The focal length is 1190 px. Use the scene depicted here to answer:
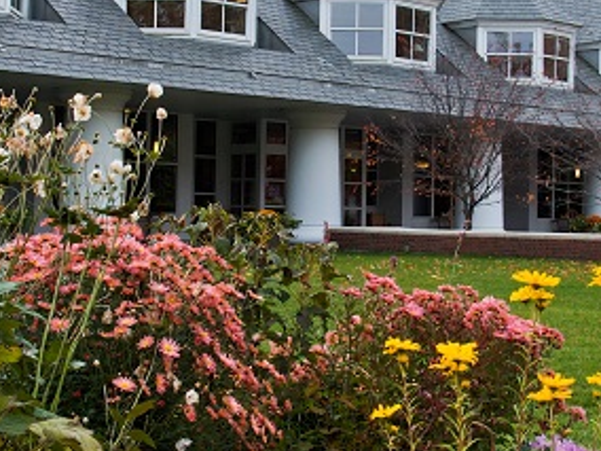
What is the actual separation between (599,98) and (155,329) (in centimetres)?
2896

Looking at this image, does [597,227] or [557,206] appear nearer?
[597,227]

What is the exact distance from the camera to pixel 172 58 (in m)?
22.8

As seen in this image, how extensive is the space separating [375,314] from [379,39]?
75.5 ft

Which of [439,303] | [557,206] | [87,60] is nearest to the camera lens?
[439,303]

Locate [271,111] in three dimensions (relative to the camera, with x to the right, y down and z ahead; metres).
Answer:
(-0.66, -2.64, 27.32)

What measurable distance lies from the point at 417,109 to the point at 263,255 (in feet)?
67.6

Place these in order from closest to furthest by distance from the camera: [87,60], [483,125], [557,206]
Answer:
[87,60] < [483,125] < [557,206]

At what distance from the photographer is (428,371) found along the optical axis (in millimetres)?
5167

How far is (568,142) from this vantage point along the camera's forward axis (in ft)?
97.6

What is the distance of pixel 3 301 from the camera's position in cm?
289

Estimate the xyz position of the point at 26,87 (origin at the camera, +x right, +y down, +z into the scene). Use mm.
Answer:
(-5170, -2596, 22247)

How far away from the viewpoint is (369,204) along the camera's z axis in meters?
31.6

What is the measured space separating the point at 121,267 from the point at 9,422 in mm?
2069

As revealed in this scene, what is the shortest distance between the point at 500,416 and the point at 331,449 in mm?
977

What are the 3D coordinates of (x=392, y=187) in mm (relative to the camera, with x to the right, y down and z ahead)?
(2435, -1019, 31579)

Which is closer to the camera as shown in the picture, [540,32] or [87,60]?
[87,60]

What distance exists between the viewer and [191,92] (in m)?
22.9

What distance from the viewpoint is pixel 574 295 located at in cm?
1502

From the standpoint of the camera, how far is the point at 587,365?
364 inches

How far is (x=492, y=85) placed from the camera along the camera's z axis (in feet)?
87.3

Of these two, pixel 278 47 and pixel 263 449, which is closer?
pixel 263 449

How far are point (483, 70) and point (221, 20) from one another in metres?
6.99
